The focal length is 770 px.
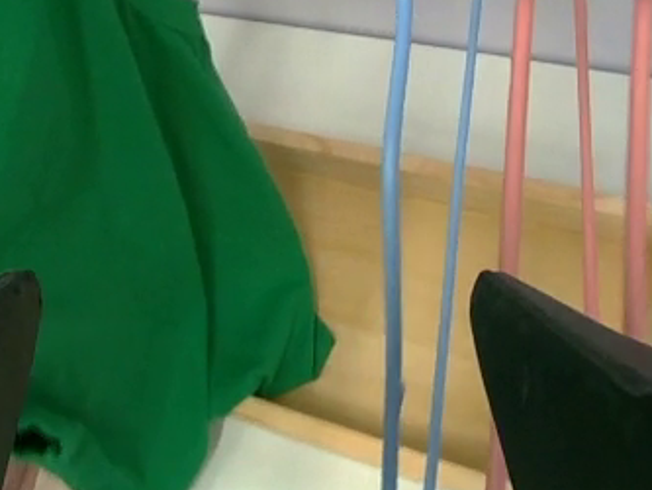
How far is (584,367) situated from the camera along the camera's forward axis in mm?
102

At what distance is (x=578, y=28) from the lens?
0.64m

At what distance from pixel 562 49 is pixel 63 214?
18.63 inches

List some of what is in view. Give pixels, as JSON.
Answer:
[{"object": "empty blue hanger", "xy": [402, 100]}]

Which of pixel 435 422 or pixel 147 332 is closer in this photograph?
pixel 147 332

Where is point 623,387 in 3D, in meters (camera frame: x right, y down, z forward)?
(0.034, 0.016, 0.093)

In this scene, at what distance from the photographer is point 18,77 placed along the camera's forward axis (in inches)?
13.28

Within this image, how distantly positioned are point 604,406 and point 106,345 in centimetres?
41.2

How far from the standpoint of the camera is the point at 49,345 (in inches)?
16.37

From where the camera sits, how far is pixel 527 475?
0.12 m

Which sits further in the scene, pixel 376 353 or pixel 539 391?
pixel 376 353

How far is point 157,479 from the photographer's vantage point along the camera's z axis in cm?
55.3

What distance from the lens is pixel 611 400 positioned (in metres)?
0.10

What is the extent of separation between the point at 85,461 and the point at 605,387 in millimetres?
424

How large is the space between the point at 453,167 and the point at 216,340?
23.0cm

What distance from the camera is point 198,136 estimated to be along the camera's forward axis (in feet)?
1.64

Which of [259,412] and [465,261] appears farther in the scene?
[465,261]

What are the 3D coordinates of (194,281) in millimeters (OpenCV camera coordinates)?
(-94, 26, 546)
